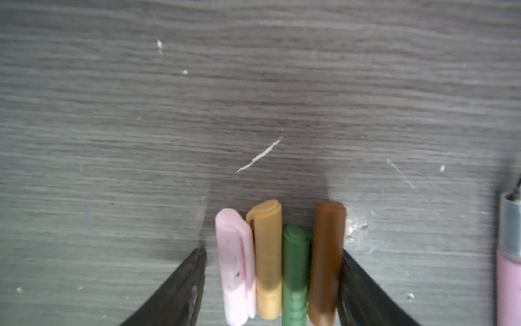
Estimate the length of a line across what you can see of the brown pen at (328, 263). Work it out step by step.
Actual size ≈ 1.2 cm
Opposite edges: (311, 262), (340, 265)
Size in pixels = √((340 - 311)² + (265 - 262)²) = 29 px
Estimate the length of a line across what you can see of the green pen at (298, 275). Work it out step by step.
Actual size ≈ 1.2 cm
Opposite edges: (282, 275), (309, 276)
Size in pixels = √((309 - 282)² + (276 - 275)²) = 27 px
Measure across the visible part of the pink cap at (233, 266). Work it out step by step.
Actual size ≈ 1.6 cm
Opposite edges: (219, 268), (254, 265)
Size in pixels = √((254 - 219)² + (268 - 265)²) = 35 px
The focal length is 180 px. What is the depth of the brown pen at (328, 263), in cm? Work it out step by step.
Depth = focal length × actual size / size in pixels = 180 × 1.2 / 29 = 7.4 cm
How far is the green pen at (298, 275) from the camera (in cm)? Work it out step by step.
Depth = focal length × actual size / size in pixels = 180 × 1.2 / 27 = 8.0 cm
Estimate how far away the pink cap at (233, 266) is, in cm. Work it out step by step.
Depth = focal length × actual size / size in pixels = 180 × 1.6 / 35 = 8.2 cm
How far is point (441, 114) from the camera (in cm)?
7.7
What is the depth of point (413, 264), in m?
0.10
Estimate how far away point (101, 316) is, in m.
0.11
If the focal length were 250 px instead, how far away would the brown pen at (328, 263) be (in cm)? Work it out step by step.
Depth = focal length × actual size / size in pixels = 250 × 1.2 / 29 = 10.3 cm
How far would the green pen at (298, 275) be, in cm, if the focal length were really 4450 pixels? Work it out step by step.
Depth = focal length × actual size / size in pixels = 4450 × 1.2 / 27 = 197.8 cm
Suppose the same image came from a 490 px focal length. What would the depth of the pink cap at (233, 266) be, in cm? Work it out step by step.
Depth = focal length × actual size / size in pixels = 490 × 1.6 / 35 = 22.4 cm
